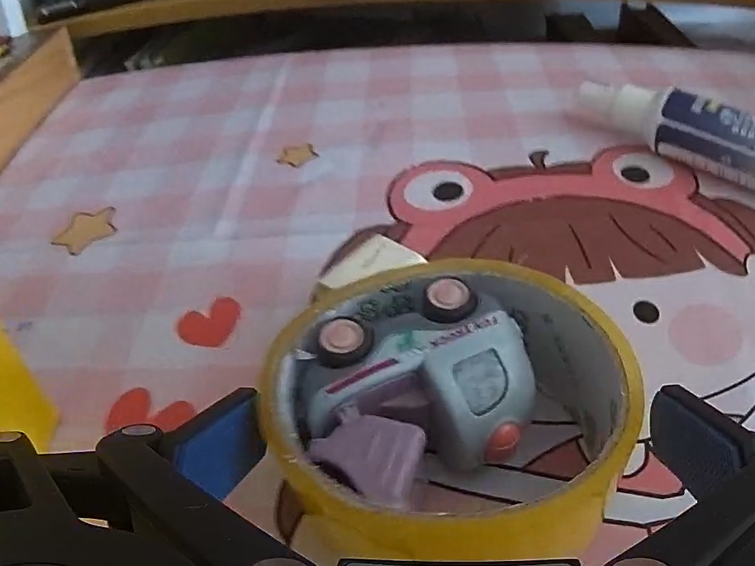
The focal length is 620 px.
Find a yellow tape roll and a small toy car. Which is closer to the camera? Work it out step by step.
Yellow tape roll: pixel (557, 525), depth ≈ 11.7 cm
Small toy car: pixel (448, 368), depth ≈ 14.5 cm
Depths: 11.7 < 14.5
Closer to the camera: yellow tape roll
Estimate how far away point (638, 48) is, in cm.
38.6
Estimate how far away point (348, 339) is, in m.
0.146
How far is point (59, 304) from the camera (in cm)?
21.1
